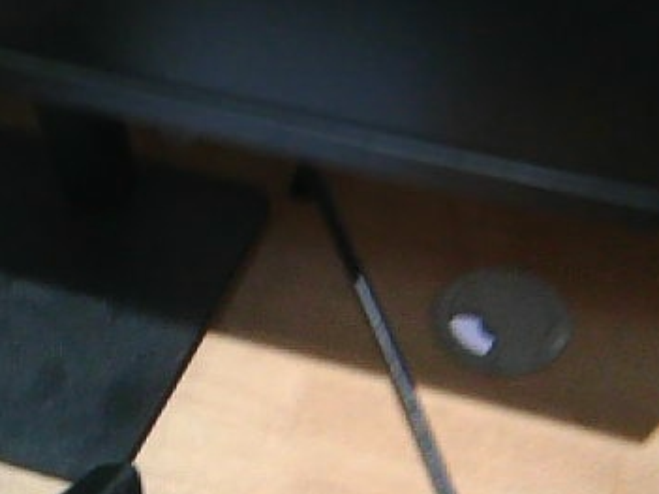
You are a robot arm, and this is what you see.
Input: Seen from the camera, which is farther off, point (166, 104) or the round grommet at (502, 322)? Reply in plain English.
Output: From the camera's viewpoint, the farther of point (166, 104) and the round grommet at (502, 322) is the round grommet at (502, 322).
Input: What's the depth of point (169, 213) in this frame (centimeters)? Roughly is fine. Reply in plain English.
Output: The z-distance from the camera to point (169, 213) is 50 centimeters.
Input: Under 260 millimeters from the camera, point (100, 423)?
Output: No
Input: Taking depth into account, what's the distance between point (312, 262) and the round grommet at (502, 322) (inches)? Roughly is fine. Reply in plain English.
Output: Measured in 3D, the distance from point (312, 262) to the round grommet at (502, 322) is 4 inches.
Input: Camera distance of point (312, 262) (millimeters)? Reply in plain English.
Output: Point (312, 262) has a depth from the camera of 481 millimeters.
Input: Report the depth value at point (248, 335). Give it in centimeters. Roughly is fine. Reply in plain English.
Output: The camera sees point (248, 335) at a depth of 45 centimeters.
